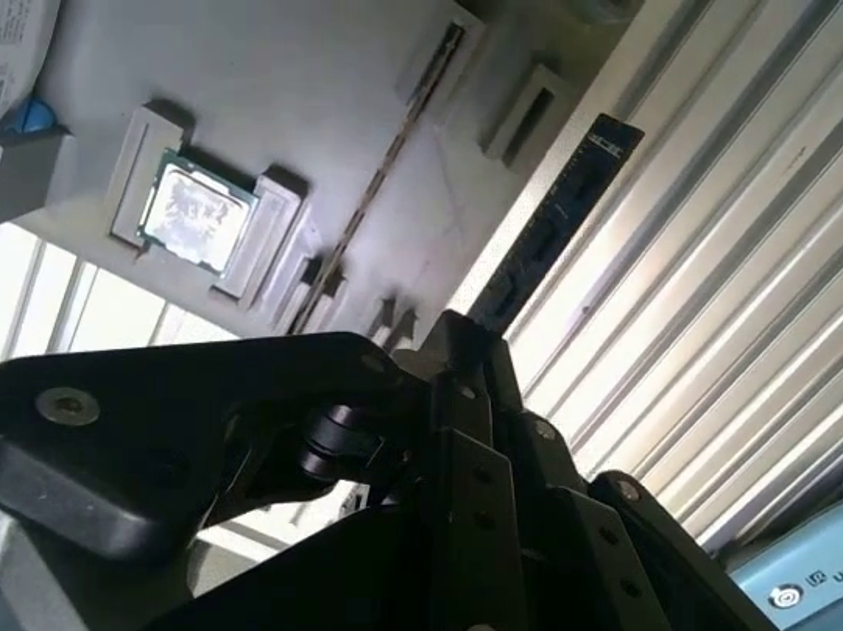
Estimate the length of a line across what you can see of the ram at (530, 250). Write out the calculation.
True size ~ 5.5 cm
Edge pixels: (478, 323), (622, 122)
Size in pixels = sqrt((622 - 478)**2 + (323 - 122)**2) = 247 px
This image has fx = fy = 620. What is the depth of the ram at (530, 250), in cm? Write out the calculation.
Distance = focal length * true size / size in pixels = 620 * 5.5 / 247 = 13.8 cm
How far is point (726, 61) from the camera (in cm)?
22.8
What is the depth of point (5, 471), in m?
0.065
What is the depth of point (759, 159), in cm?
24.5
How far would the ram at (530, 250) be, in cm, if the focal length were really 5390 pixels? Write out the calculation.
Distance = focal length * true size / size in pixels = 5390 * 5.5 / 247 = 120.0 cm
